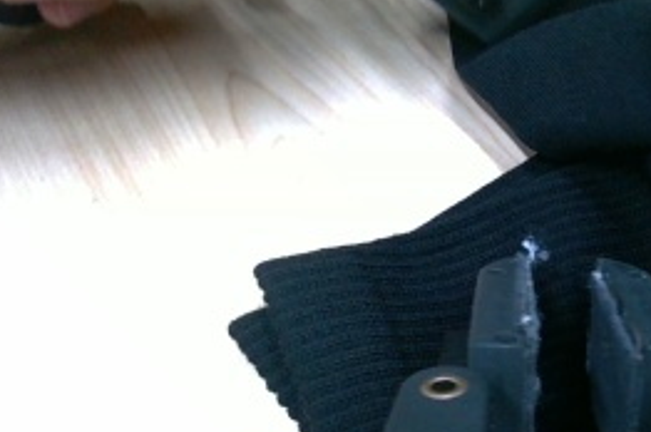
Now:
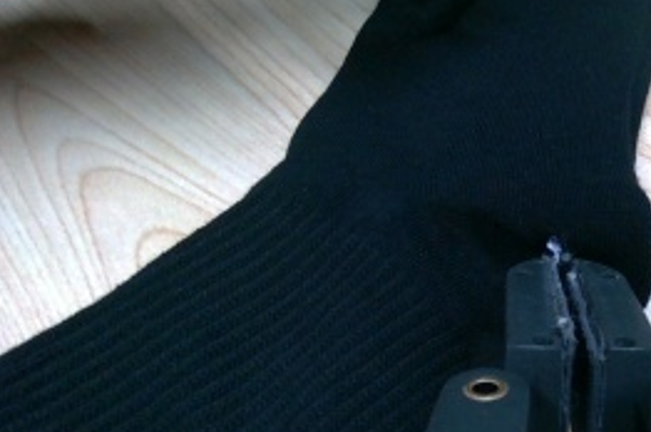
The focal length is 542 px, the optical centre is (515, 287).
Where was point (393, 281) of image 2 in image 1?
moved
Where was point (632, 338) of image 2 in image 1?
on the gripper
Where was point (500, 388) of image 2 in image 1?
on the gripper
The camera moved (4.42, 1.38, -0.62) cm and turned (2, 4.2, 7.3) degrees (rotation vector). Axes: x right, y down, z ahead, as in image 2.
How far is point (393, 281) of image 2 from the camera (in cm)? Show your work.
Match in image 1: it moved, so can't triangulate
Estimated depth ≈ 10.1 cm
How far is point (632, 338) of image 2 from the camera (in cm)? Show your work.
Match in image 1: it moves with the camera, so can't triangulate
Estimated depth ≈ 7.5 cm
